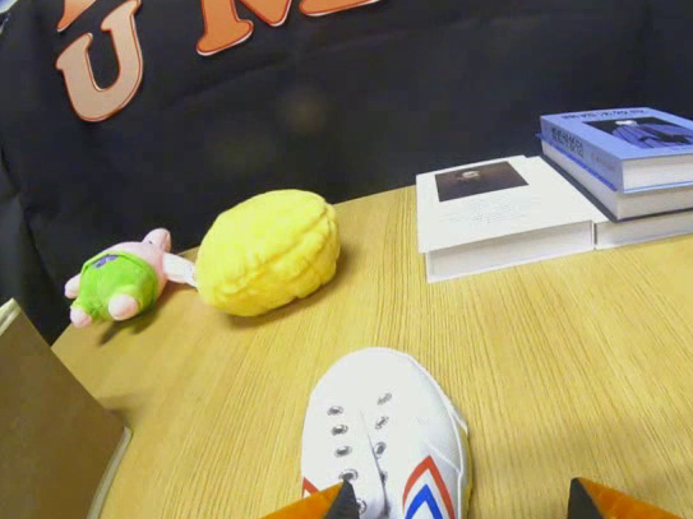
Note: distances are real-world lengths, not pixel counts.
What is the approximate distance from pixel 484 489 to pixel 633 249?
0.908 ft

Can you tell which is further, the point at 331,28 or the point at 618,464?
the point at 331,28

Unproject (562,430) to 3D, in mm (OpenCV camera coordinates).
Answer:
(114, 106, 187)

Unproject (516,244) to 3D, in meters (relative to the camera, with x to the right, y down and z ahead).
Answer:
(0.147, -0.018, 0.347)

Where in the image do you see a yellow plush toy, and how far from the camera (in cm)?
(268, 251), 38.7 cm

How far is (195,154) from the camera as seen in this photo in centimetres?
80.5

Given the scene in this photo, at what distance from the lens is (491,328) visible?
28.9 centimetres

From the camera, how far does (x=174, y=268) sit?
59.6 centimetres

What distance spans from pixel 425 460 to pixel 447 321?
0.170 metres

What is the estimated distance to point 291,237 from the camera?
15.48 inches

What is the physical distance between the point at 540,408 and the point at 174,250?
0.905 meters

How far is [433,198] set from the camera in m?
0.480

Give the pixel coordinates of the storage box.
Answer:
[9,459]

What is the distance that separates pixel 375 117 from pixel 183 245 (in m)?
0.528

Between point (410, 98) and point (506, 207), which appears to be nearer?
point (506, 207)

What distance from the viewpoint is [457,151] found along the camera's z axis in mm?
707

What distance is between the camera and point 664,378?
184mm

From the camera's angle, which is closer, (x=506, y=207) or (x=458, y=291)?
(x=458, y=291)

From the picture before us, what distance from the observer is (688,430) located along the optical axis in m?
0.146
